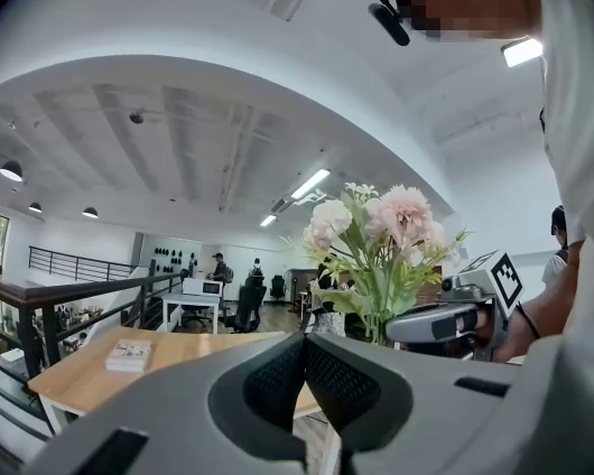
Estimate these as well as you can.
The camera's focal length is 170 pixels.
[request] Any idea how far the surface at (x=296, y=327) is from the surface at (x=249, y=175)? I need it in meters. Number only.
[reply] 3.79
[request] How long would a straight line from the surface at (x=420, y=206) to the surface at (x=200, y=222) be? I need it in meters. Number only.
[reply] 6.77
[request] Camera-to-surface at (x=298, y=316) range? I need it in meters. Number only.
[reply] 4.56
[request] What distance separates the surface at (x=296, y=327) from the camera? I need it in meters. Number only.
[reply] 3.55
